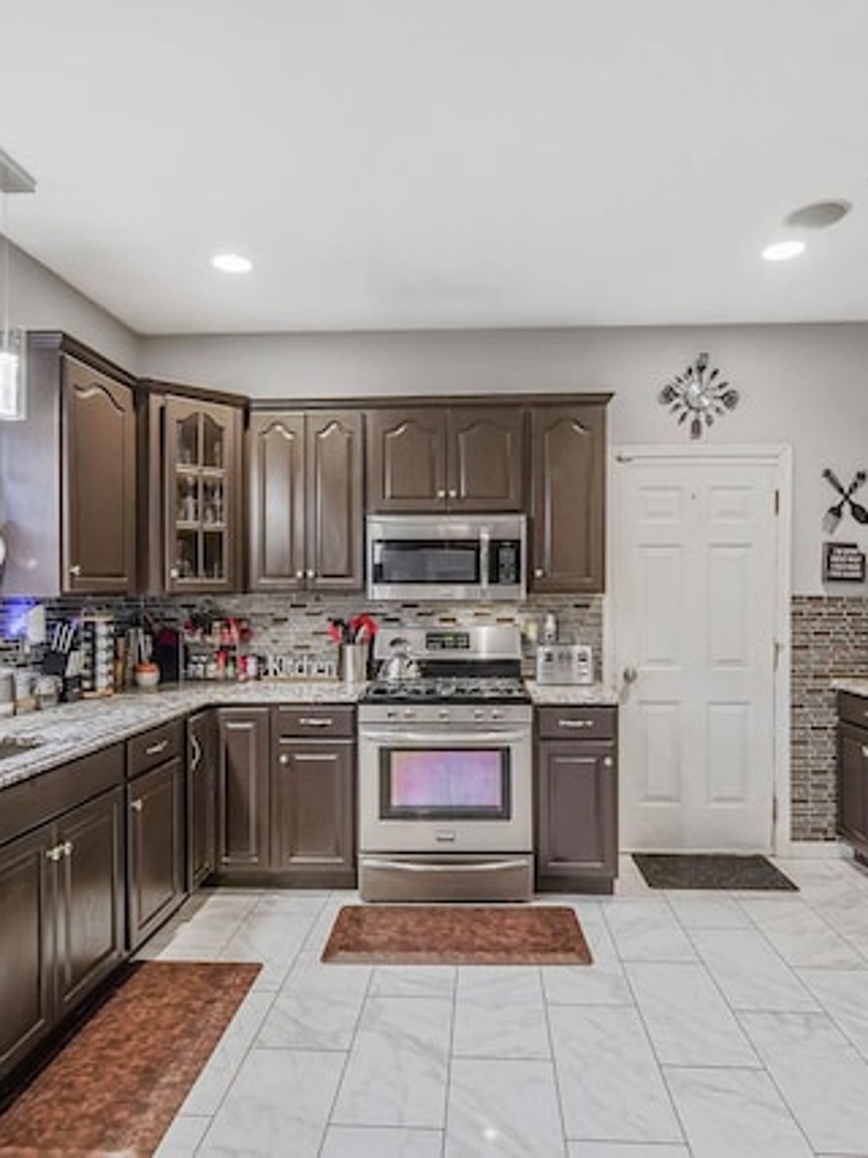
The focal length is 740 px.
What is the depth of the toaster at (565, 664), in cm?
380.7
